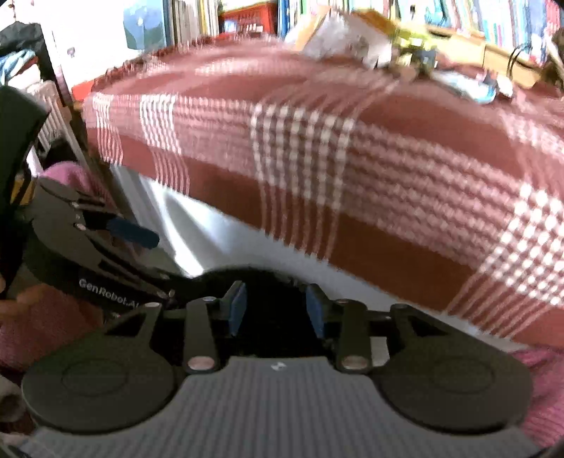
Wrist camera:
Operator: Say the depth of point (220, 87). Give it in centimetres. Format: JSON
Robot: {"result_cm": 24.9}
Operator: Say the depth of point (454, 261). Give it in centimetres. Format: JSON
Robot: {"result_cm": 15.8}
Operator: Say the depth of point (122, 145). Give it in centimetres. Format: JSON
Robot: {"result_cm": 38.2}
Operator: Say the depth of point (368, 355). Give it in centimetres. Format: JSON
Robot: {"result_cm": 5.8}
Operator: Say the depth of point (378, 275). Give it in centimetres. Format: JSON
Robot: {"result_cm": 21.6}
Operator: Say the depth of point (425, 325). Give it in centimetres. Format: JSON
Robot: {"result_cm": 7.0}
